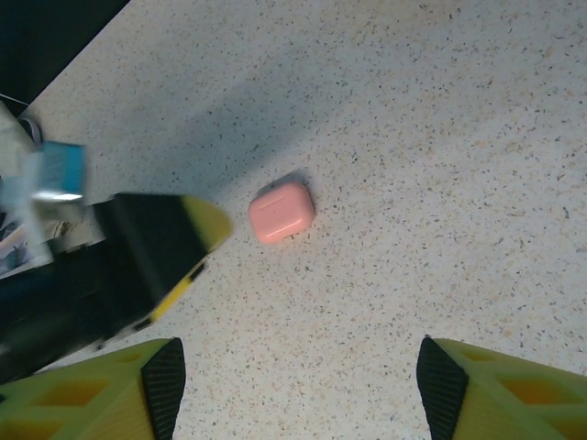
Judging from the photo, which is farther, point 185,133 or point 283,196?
point 185,133

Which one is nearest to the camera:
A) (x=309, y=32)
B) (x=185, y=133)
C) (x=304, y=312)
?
(x=304, y=312)

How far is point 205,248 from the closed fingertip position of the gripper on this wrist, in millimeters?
117

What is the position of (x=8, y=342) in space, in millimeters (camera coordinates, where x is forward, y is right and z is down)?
(163, -132, 55)

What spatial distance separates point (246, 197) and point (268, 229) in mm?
54

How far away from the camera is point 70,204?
0.719 feet

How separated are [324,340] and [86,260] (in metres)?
0.196

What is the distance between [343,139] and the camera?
310 mm

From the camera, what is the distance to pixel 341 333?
0.969 ft

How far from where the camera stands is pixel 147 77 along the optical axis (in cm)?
43.2

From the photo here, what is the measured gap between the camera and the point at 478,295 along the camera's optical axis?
0.829 ft

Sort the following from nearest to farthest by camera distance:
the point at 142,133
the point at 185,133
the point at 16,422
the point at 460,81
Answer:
the point at 16,422 < the point at 460,81 < the point at 185,133 < the point at 142,133

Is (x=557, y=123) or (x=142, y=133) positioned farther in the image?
(x=142, y=133)

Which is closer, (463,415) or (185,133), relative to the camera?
(463,415)

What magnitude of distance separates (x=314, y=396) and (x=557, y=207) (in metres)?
0.232

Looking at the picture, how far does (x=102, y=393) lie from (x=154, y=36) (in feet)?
1.544

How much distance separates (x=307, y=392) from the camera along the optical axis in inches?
11.97

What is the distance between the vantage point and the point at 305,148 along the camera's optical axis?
32.5 centimetres

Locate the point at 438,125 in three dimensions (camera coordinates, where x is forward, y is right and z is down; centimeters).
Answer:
(27.5, 11.1, -7.6)

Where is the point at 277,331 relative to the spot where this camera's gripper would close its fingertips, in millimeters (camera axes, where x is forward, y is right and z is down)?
(230, -17, 62)

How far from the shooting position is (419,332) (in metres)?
0.268

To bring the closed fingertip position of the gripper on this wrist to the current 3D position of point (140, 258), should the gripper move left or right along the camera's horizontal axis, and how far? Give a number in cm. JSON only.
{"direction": "left", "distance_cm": 7.7}

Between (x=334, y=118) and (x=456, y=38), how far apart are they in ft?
0.363

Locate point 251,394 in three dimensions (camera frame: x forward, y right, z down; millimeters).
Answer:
(329, -40, 157)

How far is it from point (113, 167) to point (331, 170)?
29.2 cm

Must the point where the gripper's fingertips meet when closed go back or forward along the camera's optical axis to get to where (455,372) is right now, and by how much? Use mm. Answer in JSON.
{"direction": "back", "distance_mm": 20}

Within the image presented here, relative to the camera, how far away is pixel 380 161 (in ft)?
0.962
